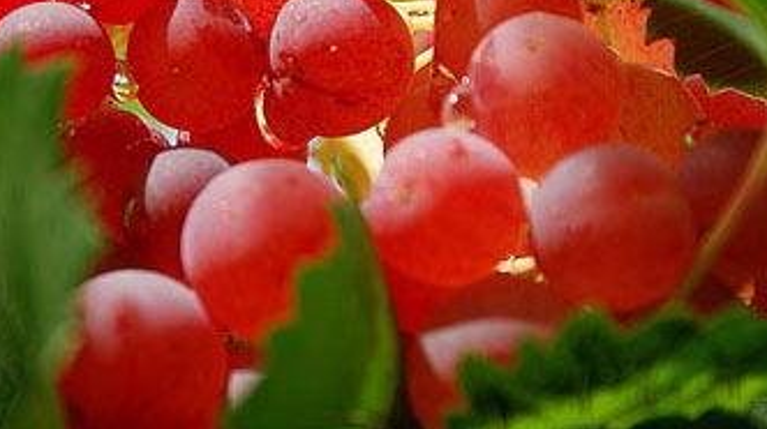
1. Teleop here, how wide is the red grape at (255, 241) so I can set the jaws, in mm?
19 mm
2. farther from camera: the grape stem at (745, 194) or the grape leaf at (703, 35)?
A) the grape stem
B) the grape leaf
B
